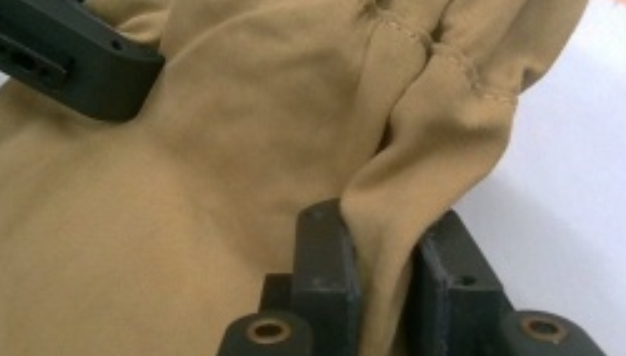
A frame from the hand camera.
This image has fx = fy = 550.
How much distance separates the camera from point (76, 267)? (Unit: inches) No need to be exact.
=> About 5in.
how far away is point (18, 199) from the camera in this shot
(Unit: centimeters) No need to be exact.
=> About 14cm from the camera.
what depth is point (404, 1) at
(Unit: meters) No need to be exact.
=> The camera is 0.09m from point (404, 1).
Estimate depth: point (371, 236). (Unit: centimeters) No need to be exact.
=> Somewhere near 9cm.
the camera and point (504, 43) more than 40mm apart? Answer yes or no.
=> Yes
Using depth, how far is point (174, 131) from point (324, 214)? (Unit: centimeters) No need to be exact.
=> The distance is about 5cm.
